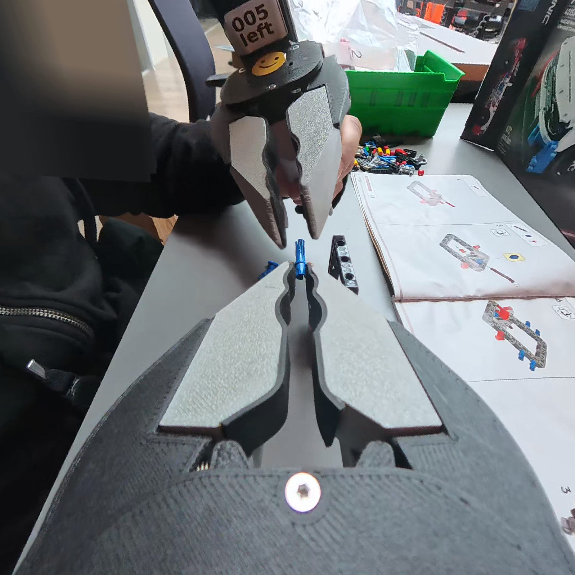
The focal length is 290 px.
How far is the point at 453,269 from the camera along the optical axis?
0.295 meters

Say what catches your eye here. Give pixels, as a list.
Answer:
- blue pin [299, 260]

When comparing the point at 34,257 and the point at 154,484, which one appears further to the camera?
the point at 34,257

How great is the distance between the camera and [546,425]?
0.193 metres

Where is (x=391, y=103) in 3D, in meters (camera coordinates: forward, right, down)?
(0.514, 0.187, -0.327)

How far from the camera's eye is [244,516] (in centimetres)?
4.6

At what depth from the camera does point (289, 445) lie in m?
0.193

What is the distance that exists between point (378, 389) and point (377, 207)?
0.355 metres

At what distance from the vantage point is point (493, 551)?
1.62 inches

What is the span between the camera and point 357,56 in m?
0.545

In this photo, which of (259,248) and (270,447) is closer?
(270,447)

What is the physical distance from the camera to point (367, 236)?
1.143 feet

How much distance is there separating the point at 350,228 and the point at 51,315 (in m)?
0.305

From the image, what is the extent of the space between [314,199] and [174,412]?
11.3 centimetres

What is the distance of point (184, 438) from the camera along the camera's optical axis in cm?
6.3

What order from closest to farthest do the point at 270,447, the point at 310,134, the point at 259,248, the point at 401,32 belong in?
the point at 310,134 → the point at 270,447 → the point at 259,248 → the point at 401,32

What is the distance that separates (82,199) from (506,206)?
0.521m

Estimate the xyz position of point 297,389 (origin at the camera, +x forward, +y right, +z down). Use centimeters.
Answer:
(22.0, 0.9, 7.8)
